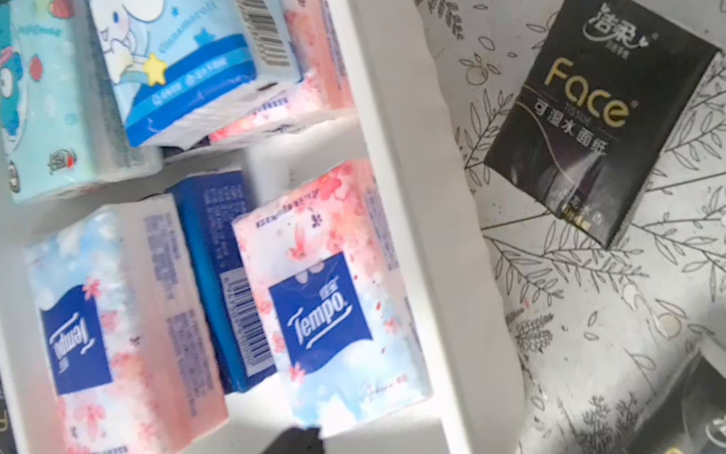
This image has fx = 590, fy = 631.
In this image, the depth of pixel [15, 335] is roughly 24.3 centimetres.
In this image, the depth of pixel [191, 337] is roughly 22.5 centimetres.
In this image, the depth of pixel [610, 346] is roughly 18.6 centimetres.
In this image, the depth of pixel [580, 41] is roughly 15.4 centimetres.
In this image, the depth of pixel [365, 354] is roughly 19.6 centimetres.
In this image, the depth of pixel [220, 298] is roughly 23.3 centimetres.
